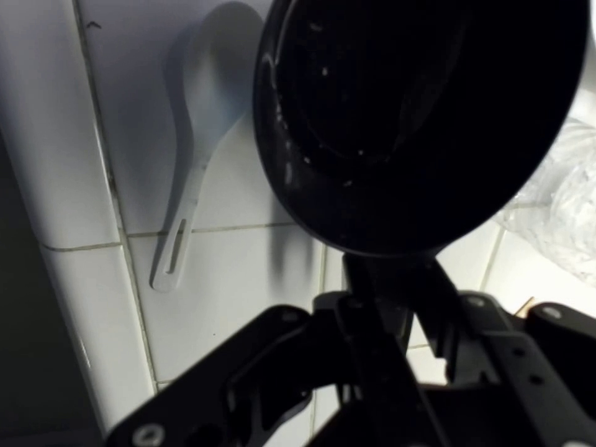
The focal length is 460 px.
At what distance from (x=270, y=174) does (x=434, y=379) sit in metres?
0.278

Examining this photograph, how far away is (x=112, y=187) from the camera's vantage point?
0.214 meters

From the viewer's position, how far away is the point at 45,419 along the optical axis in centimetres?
144.6

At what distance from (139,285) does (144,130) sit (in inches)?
3.45

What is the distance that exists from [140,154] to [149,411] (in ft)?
0.474

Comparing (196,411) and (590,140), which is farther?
(590,140)

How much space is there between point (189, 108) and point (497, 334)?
14.9 centimetres

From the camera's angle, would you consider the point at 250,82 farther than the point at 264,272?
No

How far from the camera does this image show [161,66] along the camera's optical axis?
190mm

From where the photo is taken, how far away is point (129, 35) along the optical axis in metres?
0.182

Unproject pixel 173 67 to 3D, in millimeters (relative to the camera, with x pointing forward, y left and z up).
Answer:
(191, 52, 65)

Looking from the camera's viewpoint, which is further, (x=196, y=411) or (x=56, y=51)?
(x=56, y=51)

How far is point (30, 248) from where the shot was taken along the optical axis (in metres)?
1.130

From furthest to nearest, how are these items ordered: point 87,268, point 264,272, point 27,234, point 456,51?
point 27,234, point 264,272, point 87,268, point 456,51

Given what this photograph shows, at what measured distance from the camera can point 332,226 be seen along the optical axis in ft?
0.487

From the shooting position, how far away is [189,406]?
0.088 m

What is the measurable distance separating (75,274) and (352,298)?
0.165 metres

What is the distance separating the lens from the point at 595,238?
0.534 feet

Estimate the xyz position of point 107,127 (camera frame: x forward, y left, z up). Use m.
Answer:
(0.198, 0.082, 0.041)

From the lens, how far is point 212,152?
0.208 meters

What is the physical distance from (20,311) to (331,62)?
1.332 metres

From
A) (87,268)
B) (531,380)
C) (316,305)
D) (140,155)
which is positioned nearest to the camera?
(531,380)

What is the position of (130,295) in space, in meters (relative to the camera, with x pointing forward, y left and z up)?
(0.247, 0.090, -0.039)
